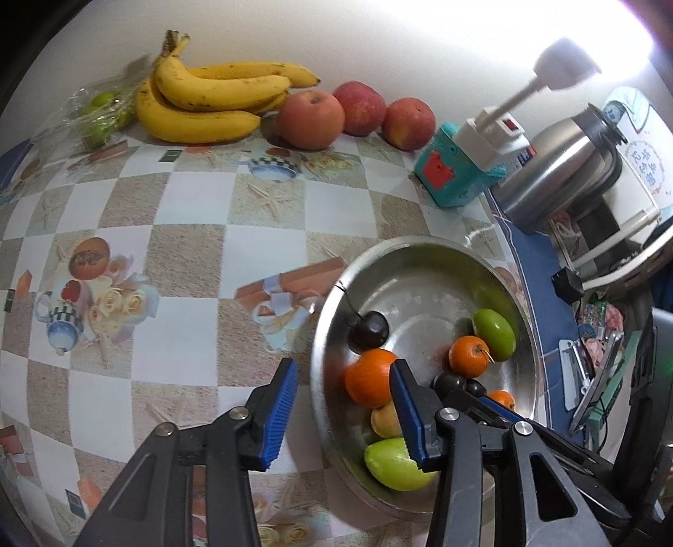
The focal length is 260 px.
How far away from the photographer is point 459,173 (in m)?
0.243

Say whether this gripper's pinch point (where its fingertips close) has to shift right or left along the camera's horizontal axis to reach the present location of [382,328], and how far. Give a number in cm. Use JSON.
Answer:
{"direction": "right", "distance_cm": 3.0}

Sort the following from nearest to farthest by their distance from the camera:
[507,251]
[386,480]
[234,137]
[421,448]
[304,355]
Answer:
[421,448], [386,480], [304,355], [234,137], [507,251]

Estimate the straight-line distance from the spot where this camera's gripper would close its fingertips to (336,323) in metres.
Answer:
0.040

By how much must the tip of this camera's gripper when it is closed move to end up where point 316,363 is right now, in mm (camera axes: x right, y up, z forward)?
(-14, -4, 17)

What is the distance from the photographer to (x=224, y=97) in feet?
0.601

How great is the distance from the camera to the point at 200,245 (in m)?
0.179

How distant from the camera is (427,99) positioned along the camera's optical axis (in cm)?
31.3

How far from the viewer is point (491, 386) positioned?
221 millimetres

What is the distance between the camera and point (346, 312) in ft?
0.582

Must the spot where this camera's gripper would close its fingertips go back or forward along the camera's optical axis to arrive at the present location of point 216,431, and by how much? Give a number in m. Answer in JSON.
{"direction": "back", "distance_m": 0.064}

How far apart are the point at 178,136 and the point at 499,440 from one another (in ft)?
1.116

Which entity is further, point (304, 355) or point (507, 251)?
point (507, 251)

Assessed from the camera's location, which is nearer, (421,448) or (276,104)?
(421,448)

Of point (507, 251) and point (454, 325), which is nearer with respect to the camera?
point (454, 325)

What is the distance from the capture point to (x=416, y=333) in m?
0.215

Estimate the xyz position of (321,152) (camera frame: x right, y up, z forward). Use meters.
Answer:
(-0.022, 0.163, 0.262)

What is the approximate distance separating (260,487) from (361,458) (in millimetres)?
73

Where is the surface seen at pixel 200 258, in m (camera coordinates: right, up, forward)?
(-0.108, 0.029, 0.176)

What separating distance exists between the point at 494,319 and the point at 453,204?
0.522 feet

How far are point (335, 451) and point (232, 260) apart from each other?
15.1 centimetres

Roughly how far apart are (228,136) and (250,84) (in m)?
0.062

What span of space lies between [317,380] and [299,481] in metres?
0.080

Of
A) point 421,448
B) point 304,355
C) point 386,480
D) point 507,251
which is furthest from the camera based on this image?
point 507,251

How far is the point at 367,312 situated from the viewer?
19.4 cm

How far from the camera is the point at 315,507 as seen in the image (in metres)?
0.138

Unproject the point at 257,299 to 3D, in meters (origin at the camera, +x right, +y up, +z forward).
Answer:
(-0.061, -0.002, 0.181)
